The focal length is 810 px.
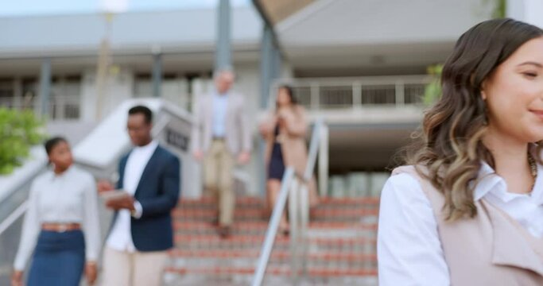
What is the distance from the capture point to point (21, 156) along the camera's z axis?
816cm

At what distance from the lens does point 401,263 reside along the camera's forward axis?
1547 millimetres

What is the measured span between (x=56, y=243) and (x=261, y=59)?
11677mm

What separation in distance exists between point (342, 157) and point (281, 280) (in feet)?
48.6

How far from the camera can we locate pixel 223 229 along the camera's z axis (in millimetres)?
8633

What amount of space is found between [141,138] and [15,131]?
13.5 ft

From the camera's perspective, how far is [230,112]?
8297 mm

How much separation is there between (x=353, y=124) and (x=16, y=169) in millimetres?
9318

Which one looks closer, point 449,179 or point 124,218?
point 449,179

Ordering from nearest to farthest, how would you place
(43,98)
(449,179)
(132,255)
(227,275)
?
(449,179) < (132,255) < (227,275) < (43,98)

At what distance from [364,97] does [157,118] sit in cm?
1069

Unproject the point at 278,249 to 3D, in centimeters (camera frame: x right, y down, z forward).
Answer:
(7, 111, 836)

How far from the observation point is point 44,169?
7477 mm

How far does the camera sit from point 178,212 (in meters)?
10.1

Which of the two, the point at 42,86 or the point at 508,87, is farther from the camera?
the point at 42,86

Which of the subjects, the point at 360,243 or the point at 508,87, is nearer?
the point at 508,87

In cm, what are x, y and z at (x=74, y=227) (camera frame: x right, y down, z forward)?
(-124, 53, 509)

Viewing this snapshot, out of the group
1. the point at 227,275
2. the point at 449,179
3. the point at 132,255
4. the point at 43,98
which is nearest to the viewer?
the point at 449,179

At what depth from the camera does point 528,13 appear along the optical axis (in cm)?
470

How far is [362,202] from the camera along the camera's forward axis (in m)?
10.2

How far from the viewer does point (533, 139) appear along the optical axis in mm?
1646

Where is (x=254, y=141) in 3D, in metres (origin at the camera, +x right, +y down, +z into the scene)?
(-0.43, -0.03, 19.95)

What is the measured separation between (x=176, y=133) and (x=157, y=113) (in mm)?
1333
